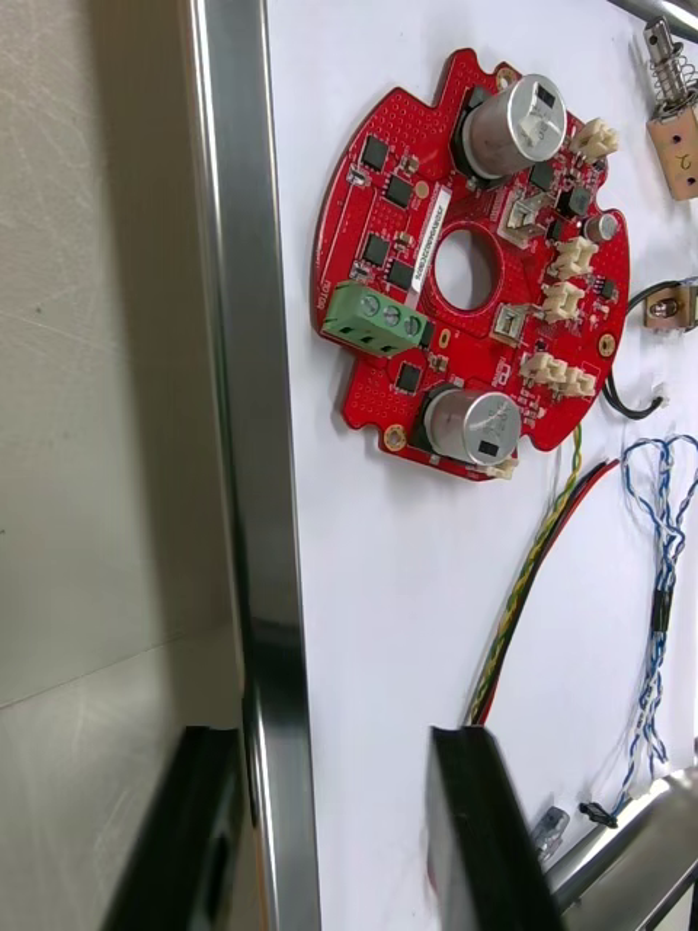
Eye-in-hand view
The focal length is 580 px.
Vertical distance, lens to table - 4.2 in
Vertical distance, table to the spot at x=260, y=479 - 0.6 in
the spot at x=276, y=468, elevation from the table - 0.6 in
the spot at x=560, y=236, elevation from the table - 0.6 in
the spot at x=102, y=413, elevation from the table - 0.0 in
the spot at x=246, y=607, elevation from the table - 0.6 in
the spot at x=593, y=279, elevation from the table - 0.7 in
